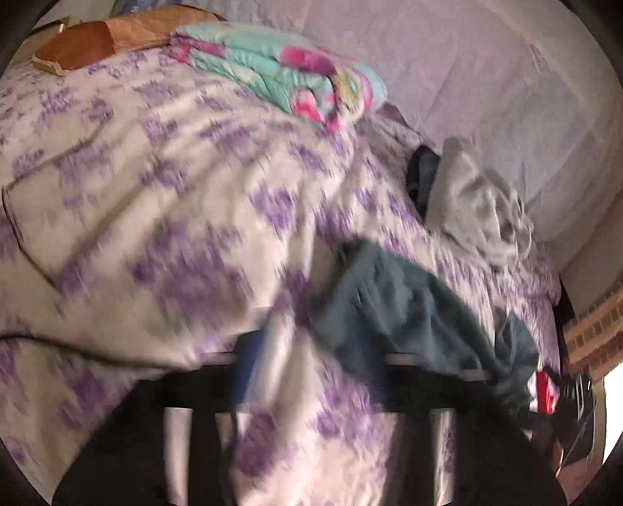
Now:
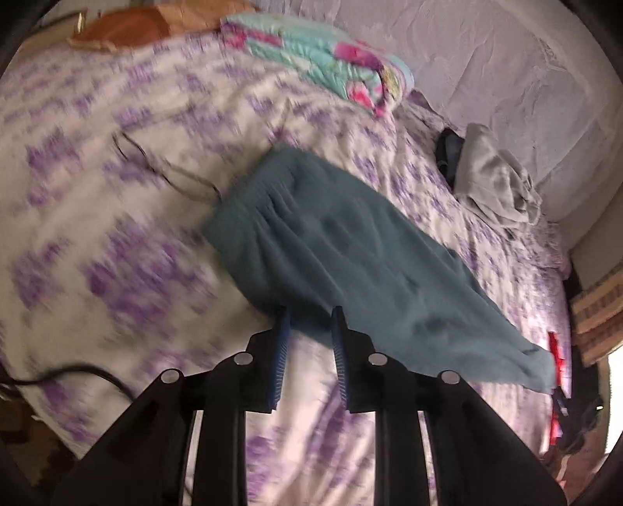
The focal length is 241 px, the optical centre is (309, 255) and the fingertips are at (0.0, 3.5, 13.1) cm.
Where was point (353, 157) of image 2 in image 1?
[253, 192]
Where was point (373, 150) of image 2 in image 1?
[300, 178]
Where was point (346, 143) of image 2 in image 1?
[252, 172]
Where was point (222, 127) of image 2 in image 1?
[94, 168]
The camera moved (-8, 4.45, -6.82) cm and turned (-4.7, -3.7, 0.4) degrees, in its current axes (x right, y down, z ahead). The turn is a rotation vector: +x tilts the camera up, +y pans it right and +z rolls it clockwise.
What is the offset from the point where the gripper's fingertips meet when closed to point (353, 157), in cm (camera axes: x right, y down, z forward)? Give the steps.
In image 1: (253, 192)
Lens distortion: small
Corrected for the turn = (253, 192) rotated by (4.7, 3.7, -0.4) degrees = (267, 172)
Parallax in x = 267 - 353 = -86 px
Pixels from centre = 267 - 309 = -42 px
Depth = (focal length * move right - pixels from centre * move ahead) / parallax = (241 * (-8) - (-42) * (-6.82)) / (-86) = (-1928 - 286.44) / (-86) = -2214.44 / (-86) = 25.7 cm
Right of the camera: about 5.1 cm
Down from the camera: about -11.3 cm
Offset = (right, down, depth) - fingertips = (5.1, -11.3, 25.7) - (0.0, 3.5, 13.1) = (5.1, -14.8, 12.6) cm
Between the fingers? no
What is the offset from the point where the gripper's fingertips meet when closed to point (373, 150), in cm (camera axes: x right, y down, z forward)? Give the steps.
In image 1: (300, 178)
Lens distortion: too large to triangulate
Depth by eye: about 29.2 cm
Right of the camera: about 8.6 cm
Down from the camera: about -14.0 cm
Offset = (right, down, depth) - fingertips = (8.6, -14.0, 29.2) - (0.0, 3.5, 13.1) = (8.6, -17.5, 16.1) cm
Between the fingers? no
